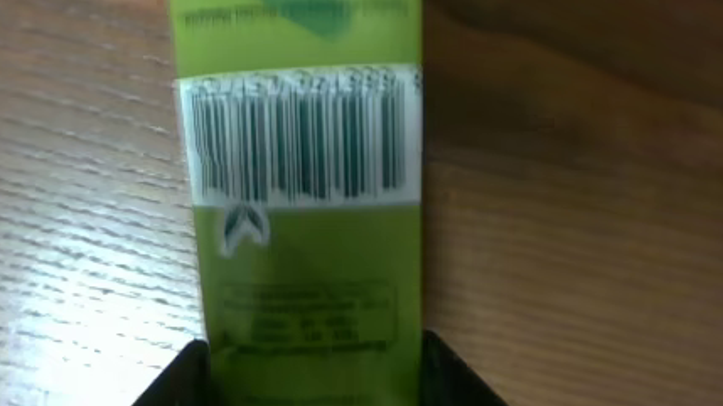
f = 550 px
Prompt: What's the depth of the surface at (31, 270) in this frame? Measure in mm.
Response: It's 135 mm away.

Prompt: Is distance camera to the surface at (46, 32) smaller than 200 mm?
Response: yes

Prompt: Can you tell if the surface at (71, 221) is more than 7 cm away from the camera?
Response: yes

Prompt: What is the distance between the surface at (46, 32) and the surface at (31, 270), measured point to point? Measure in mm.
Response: My estimate is 61 mm.

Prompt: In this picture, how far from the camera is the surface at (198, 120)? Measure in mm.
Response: It's 80 mm away.

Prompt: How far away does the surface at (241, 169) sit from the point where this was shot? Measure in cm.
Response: About 8.1 cm from the camera.

